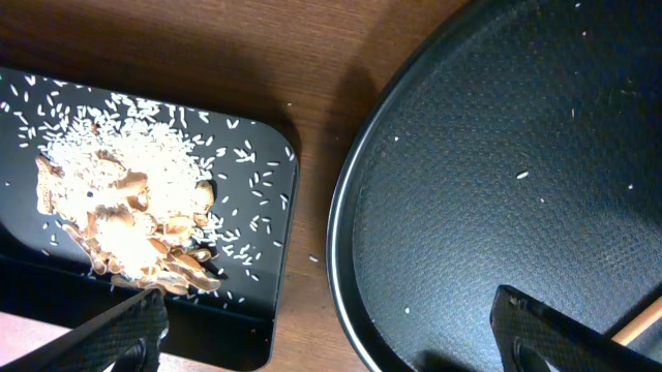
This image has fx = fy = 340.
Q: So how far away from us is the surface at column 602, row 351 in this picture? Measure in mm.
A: 60
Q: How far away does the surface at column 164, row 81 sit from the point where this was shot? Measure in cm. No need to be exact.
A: 21
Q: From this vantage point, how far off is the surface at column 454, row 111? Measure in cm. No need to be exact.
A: 19
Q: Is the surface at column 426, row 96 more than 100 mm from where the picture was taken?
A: yep
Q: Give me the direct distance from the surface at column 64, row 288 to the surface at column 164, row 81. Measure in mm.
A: 199
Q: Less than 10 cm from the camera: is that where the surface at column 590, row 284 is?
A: nope
